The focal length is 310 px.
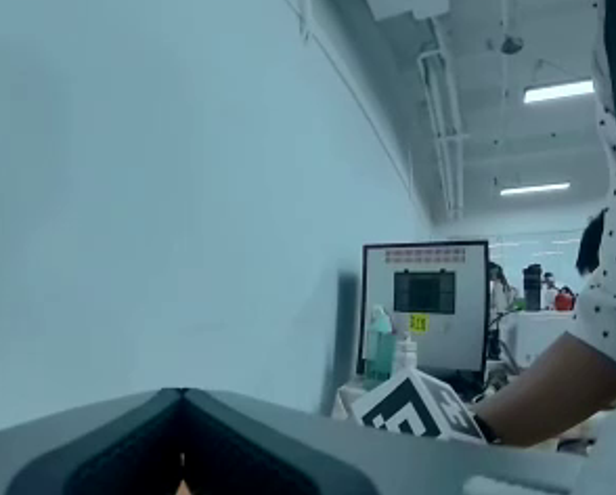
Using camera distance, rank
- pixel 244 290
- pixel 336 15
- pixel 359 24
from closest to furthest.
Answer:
pixel 244 290, pixel 336 15, pixel 359 24

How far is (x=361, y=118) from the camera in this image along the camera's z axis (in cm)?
180.9

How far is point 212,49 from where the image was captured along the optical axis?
2.104 feet

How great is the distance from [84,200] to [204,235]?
257 millimetres

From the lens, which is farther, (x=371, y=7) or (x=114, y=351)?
(x=371, y=7)

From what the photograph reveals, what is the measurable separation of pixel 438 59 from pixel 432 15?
18.37 inches

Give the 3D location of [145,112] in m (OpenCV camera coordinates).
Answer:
(-0.262, -0.237, 0.461)

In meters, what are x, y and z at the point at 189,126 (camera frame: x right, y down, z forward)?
(-0.217, -0.238, 0.560)

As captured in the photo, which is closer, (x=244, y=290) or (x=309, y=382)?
(x=244, y=290)

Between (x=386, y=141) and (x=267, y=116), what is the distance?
1.76 metres

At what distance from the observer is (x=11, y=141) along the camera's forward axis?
0.26m

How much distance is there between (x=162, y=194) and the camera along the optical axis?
0.49 m

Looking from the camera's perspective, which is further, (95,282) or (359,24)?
(359,24)

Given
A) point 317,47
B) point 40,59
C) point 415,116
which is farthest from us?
point 415,116

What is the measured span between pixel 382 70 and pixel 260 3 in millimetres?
2114

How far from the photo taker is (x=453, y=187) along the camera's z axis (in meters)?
4.49

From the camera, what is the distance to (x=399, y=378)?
25.4 centimetres

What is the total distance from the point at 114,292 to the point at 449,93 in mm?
3024

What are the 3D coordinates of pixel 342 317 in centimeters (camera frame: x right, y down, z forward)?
(14.1, 27.3, 129.6)

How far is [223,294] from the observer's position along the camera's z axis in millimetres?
633

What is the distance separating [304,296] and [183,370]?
1.676 ft

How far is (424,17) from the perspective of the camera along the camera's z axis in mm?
1937

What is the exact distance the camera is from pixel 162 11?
502 mm
